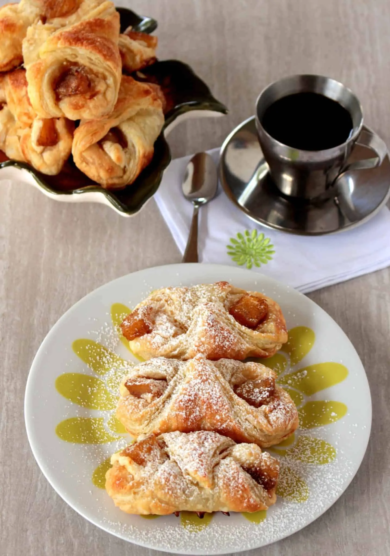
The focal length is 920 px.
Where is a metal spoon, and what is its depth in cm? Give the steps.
Position in the image: (198, 194)
Edges: (190, 261), (203, 152)
Size in the image = sqrt((203 - 190)^2 + (261 - 152)^2) = 110 px
Real size ≈ 7.8 cm
Depth = focal length * real size / size in the image = 920 * 7.8 / 110 = 65.2 cm
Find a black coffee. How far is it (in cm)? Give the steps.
Position in the image: (308, 122)
Edges: (262, 117), (352, 126)
Size in the image = sqrt((352 - 262)^2 + (126 - 117)^2) = 90 px
Real size ≈ 6.1 cm
Depth = focal length * real size / size in the image = 920 * 6.1 / 90 = 62.4 cm
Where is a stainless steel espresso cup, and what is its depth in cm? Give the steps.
Position in the image: (314, 163)
Edges: (301, 75), (323, 193)
Size in the image = sqrt((323 - 301)^2 + (193 - 75)^2) = 120 px
Real size ≈ 8.0 cm
Depth = focal length * real size / size in the image = 920 * 8.0 / 120 = 61.3 cm
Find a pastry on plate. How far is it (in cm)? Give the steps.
Position in the image: (206, 400)
Edges: (119, 390), (295, 408)
Size in the image = sqrt((295 - 119)^2 + (408 - 390)^2) = 177 px
Real size ≈ 9.9 cm
Depth = focal length * real size / size in the image = 920 * 9.9 / 177 = 51.5 cm
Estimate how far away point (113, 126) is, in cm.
58.3
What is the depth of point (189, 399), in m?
0.511
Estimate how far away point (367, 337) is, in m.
0.592
